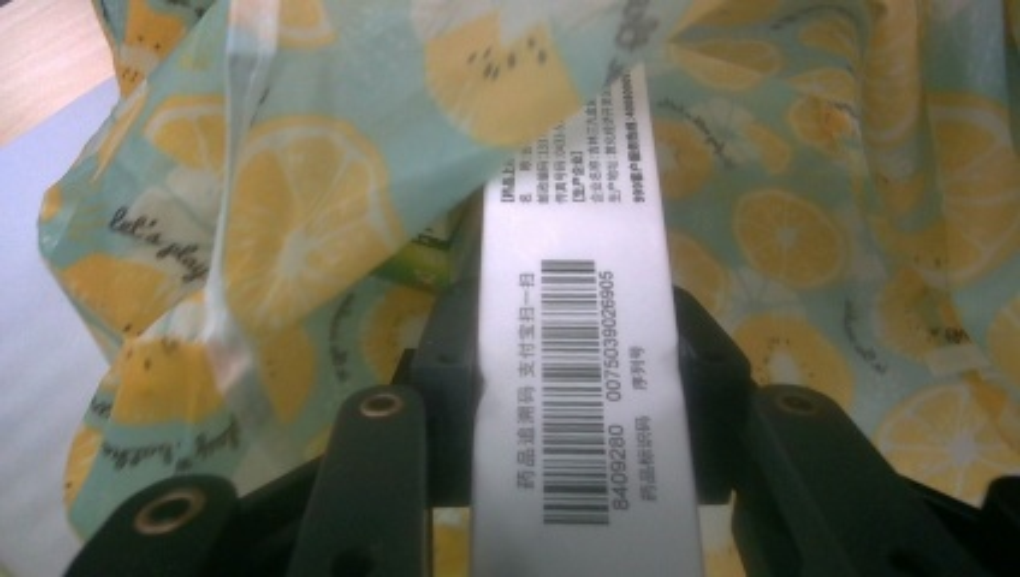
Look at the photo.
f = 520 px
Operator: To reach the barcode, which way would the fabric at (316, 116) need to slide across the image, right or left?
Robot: right
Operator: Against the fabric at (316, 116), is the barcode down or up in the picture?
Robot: down
